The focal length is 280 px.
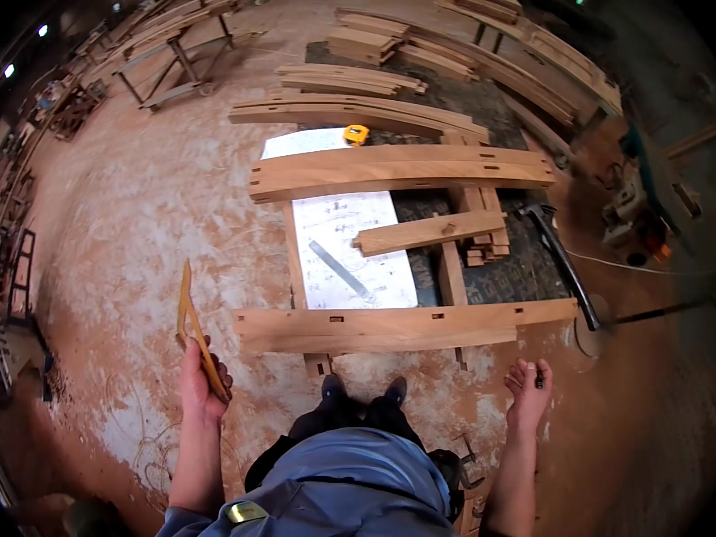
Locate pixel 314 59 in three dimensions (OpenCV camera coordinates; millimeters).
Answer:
(-162, -793, 811)

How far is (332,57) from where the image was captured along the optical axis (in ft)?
2.68

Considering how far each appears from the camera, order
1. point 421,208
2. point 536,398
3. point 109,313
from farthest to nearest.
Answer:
1. point 109,313
2. point 421,208
3. point 536,398

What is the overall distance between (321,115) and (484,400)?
55.33 inches

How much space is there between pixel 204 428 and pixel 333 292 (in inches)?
13.32

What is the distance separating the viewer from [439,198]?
0.68 metres

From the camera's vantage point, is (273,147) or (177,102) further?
(177,102)

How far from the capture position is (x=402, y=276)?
53.1 cm

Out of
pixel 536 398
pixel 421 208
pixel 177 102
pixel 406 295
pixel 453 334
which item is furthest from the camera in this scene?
pixel 177 102

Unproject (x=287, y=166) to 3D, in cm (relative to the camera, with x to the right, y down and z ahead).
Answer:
(-14.7, -21.6, 53.9)

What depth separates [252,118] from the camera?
2.379ft

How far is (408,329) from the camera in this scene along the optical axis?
47.2cm

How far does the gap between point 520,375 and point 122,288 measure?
2.03 metres

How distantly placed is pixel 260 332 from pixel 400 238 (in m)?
0.31

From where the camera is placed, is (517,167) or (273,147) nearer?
(517,167)

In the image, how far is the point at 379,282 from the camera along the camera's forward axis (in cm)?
52.6

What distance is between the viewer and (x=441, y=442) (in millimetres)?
1099

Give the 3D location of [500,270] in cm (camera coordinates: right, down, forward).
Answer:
(36.1, 0.4, 63.1)

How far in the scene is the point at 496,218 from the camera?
1.765ft

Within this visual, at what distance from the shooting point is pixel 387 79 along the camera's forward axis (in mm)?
762

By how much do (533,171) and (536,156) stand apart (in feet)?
0.24

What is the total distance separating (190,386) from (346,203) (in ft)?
1.49
